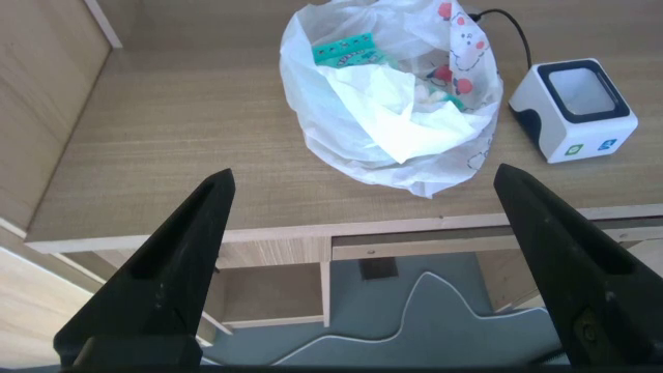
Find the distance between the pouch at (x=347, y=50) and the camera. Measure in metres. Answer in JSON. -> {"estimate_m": 0.46}
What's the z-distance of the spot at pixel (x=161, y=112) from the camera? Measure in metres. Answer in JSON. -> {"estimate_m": 0.44}
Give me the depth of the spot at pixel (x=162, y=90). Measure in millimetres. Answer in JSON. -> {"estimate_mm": 464}
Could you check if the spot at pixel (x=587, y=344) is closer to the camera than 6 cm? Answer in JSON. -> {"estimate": false}
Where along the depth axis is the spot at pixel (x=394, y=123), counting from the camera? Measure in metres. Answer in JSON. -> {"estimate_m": 0.33}
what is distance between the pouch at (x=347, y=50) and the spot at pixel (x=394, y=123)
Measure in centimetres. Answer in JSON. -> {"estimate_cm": 19}
